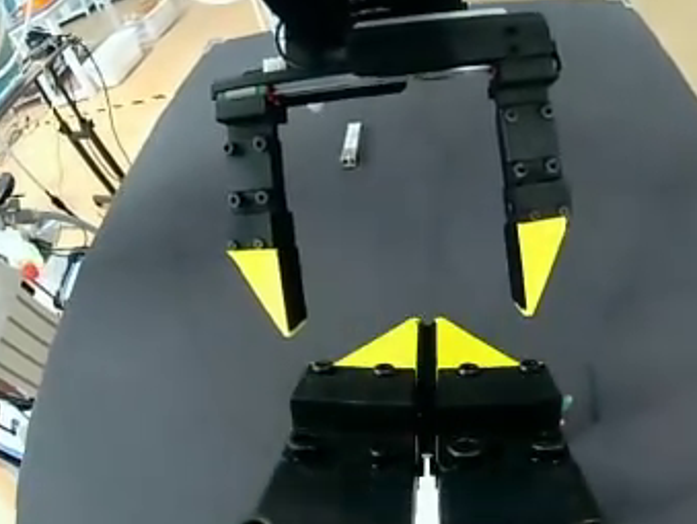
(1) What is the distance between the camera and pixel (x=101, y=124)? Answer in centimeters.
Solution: I'd estimate 230.2 cm.
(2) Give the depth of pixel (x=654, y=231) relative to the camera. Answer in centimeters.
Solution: 27.4 cm.
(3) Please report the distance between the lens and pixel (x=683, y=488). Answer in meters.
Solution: It's 0.183 m away.
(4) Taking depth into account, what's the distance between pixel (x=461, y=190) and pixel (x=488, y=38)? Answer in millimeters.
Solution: Roughly 226 mm in a straight line.
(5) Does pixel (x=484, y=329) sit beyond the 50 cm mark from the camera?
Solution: no
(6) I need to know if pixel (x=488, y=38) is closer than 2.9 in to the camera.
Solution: no
